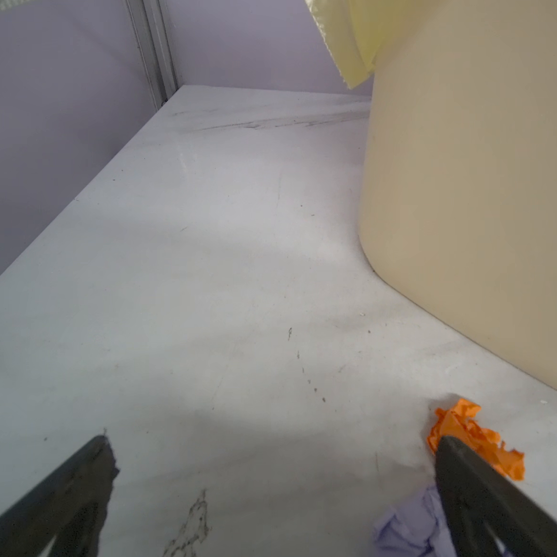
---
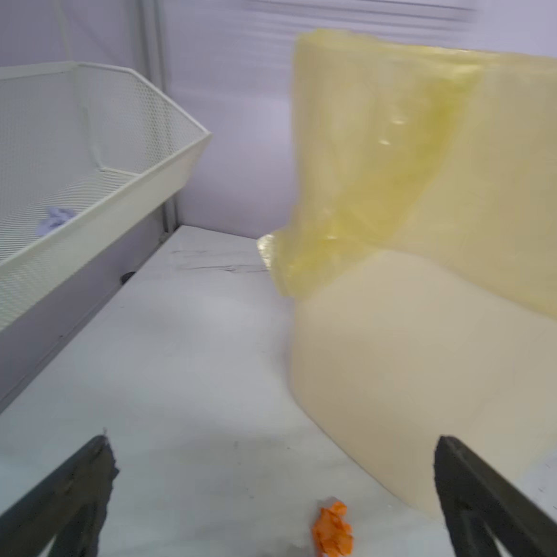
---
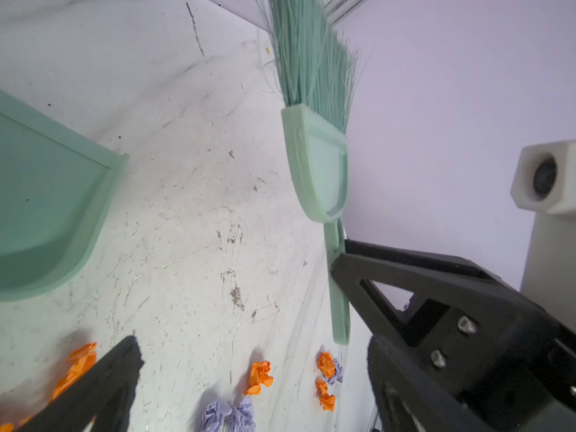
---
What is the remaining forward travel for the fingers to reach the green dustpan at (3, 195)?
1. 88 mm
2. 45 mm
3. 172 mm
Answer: 1
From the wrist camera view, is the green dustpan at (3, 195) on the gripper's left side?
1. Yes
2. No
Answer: 1
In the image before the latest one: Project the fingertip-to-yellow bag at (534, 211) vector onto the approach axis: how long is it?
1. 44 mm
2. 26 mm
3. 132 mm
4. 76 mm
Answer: 1
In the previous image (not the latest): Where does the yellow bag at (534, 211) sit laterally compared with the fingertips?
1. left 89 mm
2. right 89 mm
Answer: 2
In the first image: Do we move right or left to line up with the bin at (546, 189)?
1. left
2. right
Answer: 2
